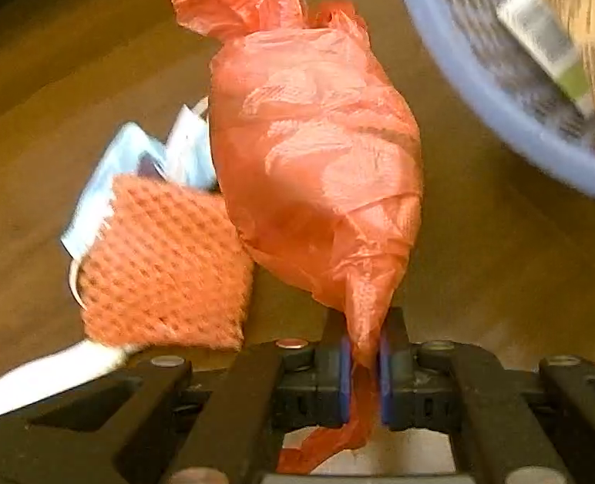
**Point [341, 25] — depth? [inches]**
Close to 6.5in.

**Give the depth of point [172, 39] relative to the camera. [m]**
Maybe 0.474m.

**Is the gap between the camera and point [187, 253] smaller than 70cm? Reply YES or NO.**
YES

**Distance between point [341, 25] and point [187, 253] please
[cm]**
About 16.8cm apart.

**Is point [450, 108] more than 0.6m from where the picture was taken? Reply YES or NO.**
NO

